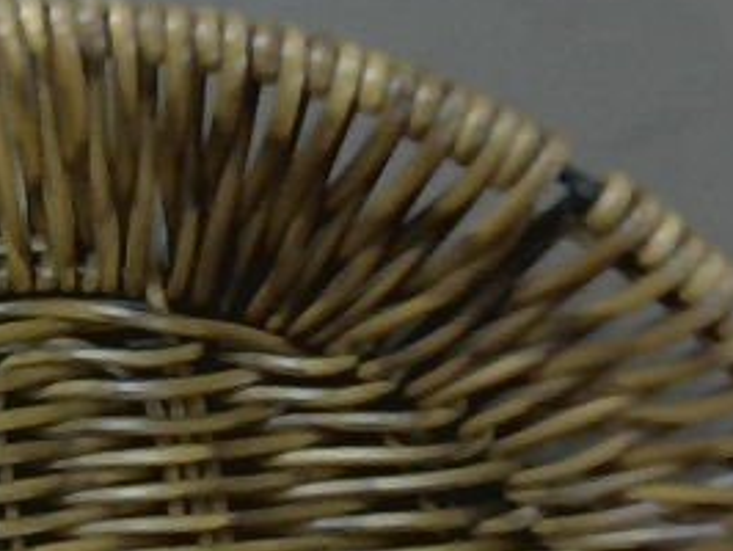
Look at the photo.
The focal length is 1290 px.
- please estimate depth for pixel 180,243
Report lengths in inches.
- Approximately 7.3 inches.
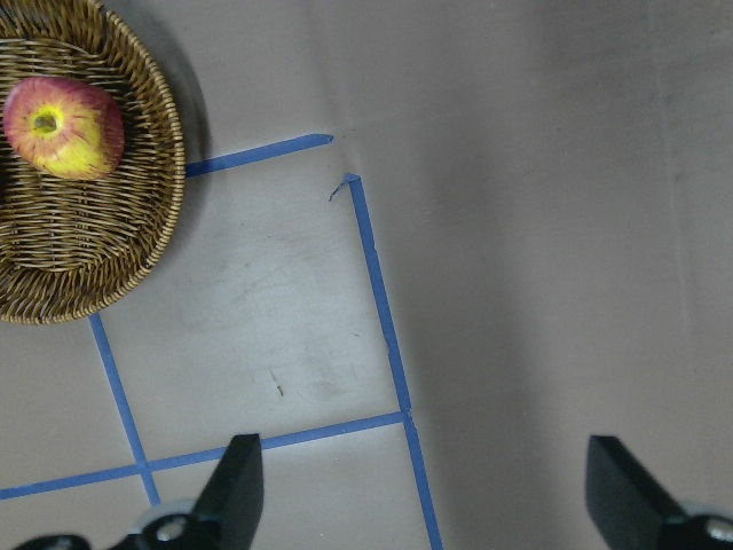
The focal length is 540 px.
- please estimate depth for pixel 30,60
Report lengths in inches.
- Approximately 15.4 inches.
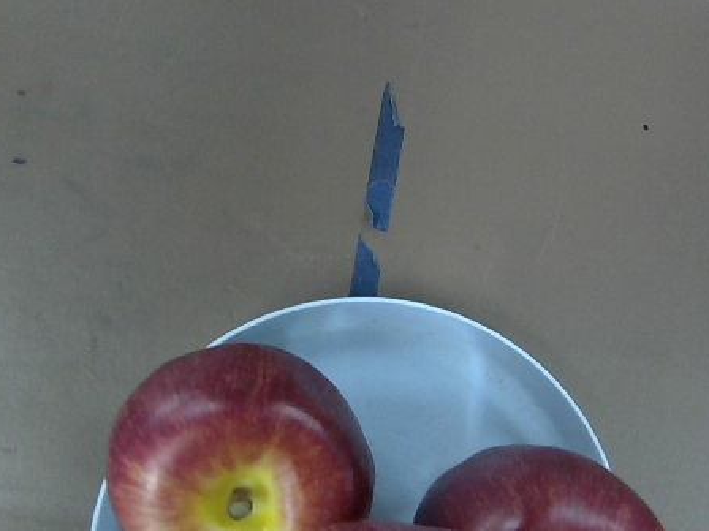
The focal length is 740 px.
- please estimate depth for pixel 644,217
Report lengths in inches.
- Approximately 10.8 inches.
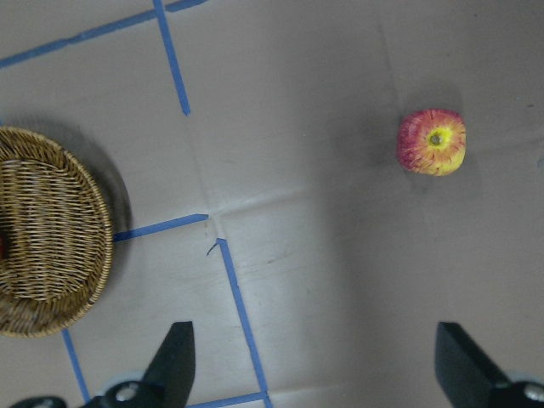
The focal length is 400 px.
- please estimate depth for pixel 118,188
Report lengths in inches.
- Approximately 18.8 inches.
